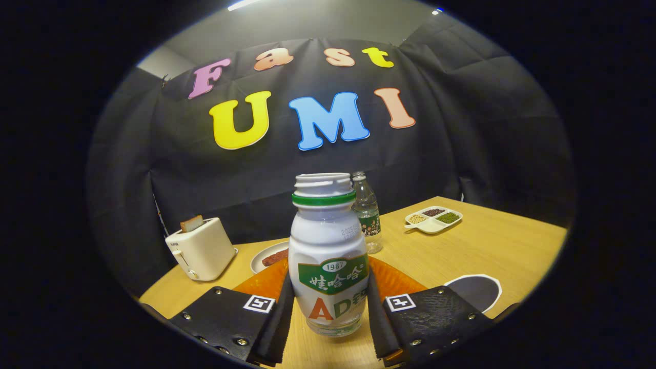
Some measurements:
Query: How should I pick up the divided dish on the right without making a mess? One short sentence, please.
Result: Keep it level as you lift it so that the contents don't spill or mix.
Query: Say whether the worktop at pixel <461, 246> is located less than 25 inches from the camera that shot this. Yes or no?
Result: yes
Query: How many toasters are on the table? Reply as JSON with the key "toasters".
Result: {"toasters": 1}
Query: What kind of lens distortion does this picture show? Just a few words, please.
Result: Round fisheye distortion with black corners
